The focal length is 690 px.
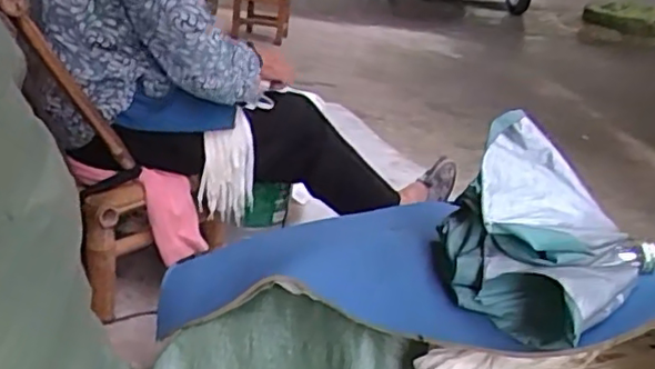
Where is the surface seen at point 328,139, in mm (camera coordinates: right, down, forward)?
(1, -101, 1553)

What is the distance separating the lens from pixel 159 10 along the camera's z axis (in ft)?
3.527

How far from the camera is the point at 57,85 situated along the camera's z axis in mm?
1100

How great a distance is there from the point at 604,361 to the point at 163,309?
1.935ft

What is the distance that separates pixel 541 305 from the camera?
748mm

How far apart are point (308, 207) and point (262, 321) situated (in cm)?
77.2

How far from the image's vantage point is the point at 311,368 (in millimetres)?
844

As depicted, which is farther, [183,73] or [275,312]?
[183,73]

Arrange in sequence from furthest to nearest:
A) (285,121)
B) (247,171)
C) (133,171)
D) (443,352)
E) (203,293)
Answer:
(285,121) → (247,171) → (133,171) → (203,293) → (443,352)

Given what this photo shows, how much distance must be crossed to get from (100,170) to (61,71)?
0.679 ft

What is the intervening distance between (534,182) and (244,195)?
2.120 feet

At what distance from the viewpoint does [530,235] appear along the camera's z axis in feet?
2.462

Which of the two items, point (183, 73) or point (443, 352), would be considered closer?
point (443, 352)

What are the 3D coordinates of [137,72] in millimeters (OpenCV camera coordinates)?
(-311, -182, 1128)

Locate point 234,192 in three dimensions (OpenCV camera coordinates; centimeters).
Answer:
(-17.4, 1.6, 130.0)

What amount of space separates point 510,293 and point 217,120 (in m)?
0.652

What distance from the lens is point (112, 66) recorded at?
3.686 ft

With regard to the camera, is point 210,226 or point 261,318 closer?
point 261,318

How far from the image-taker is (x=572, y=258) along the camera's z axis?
77.8 cm

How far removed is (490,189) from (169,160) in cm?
61.7

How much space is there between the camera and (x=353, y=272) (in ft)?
3.047

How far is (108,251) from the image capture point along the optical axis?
1184 millimetres

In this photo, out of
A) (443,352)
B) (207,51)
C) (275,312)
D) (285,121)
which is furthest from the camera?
(285,121)
